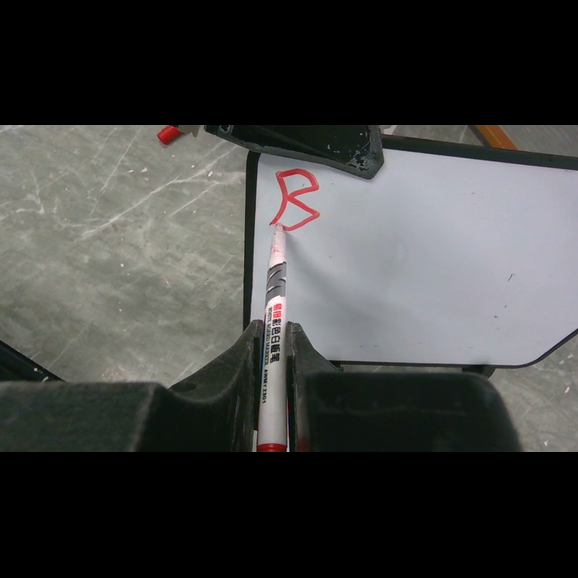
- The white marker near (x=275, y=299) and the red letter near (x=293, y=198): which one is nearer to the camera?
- The white marker.
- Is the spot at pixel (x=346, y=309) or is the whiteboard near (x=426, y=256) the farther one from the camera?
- The spot at pixel (x=346, y=309).
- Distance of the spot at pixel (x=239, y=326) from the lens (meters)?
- 0.321 m.
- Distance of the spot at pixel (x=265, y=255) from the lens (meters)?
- 0.203 m.
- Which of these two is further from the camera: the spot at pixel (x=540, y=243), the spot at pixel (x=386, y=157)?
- The spot at pixel (x=540, y=243).
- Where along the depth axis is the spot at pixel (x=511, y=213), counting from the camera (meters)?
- 0.183 m.
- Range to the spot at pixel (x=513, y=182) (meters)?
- 0.168 m.
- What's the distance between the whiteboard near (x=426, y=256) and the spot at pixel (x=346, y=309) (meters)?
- 0.071 m.
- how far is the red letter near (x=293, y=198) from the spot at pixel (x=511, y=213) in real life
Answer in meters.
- 0.128 m.
